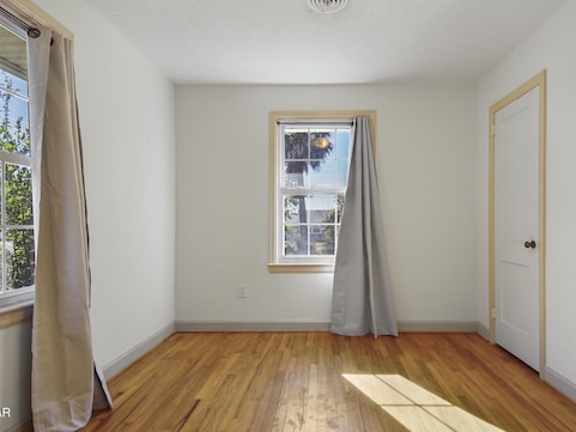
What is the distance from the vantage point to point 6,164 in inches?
74.0

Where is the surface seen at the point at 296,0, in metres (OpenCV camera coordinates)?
(0.06, -1.34, 2.16)

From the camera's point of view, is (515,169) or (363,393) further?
(515,169)

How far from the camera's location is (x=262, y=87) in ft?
11.6

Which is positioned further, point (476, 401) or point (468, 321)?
point (468, 321)

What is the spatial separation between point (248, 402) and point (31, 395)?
107 cm

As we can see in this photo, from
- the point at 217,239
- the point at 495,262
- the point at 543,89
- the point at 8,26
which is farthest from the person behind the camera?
the point at 217,239

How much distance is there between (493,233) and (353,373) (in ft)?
5.76

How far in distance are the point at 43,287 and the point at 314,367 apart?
1759mm

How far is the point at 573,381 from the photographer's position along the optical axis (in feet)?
6.35

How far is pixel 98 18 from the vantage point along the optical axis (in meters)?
2.42

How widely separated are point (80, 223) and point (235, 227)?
169cm

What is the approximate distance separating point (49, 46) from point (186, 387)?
2.13 m

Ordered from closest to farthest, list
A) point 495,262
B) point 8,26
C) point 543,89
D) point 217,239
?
point 8,26 < point 543,89 < point 495,262 < point 217,239

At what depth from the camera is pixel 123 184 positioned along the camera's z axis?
2.70 m

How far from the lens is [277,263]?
3.53m

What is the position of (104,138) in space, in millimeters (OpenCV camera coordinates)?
(-1228, -527, 2482)

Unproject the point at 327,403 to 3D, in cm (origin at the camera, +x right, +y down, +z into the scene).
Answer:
(24, 112, 204)

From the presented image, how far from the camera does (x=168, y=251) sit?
3464 millimetres

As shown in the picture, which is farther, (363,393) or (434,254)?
(434,254)

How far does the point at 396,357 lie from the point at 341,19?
256cm

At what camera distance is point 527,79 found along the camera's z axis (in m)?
2.44

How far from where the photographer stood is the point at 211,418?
1.96m
